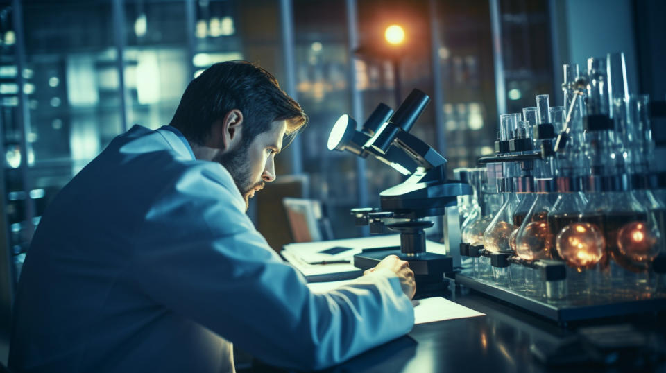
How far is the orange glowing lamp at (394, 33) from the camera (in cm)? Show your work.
Opposite edges: (394, 24), (394, 45)
Physical size: about 15.8 cm
Size in the image = 45 - 24 = 21 px
Focal length: about 520 px
Distance from the camera = focal length * physical size / size in the image = 520 * 15.8 / 21 = 391.2 cm
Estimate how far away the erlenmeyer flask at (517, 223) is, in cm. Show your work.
Opposite edges: (534, 193), (511, 250)
Physical size: about 13.0 cm
Size in the image = sqrt((534 - 511)^2 + (250 - 193)^2) = 61 px
Distance from the camera = focal length * physical size / size in the image = 520 * 13.0 / 61 = 110.8 cm
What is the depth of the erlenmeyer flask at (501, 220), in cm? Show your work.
Opposite edges: (508, 193), (498, 253)
Physical size: about 13.3 cm
Size in the image = sqrt((508 - 498)^2 + (253 - 193)^2) = 61 px
Distance from the camera = focal length * physical size / size in the image = 520 * 13.3 / 61 = 113.4 cm
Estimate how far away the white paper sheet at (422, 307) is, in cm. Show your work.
Opposite edges: (312, 283), (483, 316)
Physical size: about 36.1 cm
Size in the image = sqrt((483 - 312)^2 + (316 - 283)^2) = 174 px
Distance from the camera = focal length * physical size / size in the image = 520 * 36.1 / 174 = 107.9 cm
